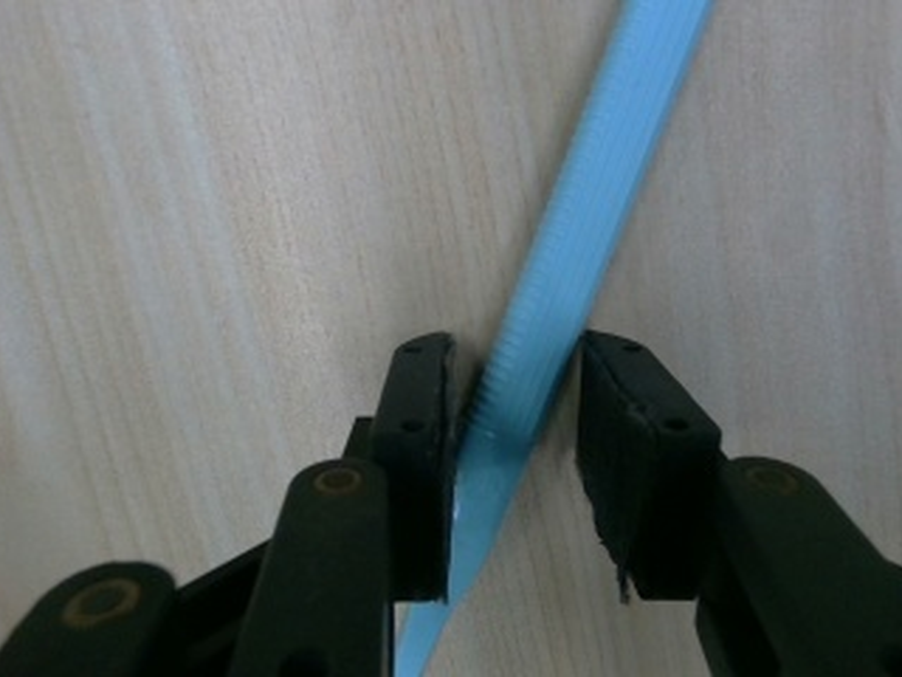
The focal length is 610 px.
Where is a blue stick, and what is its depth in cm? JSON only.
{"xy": [573, 238], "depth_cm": 9.7}
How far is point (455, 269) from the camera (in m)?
0.10
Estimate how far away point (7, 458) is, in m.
0.11
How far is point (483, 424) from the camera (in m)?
0.09
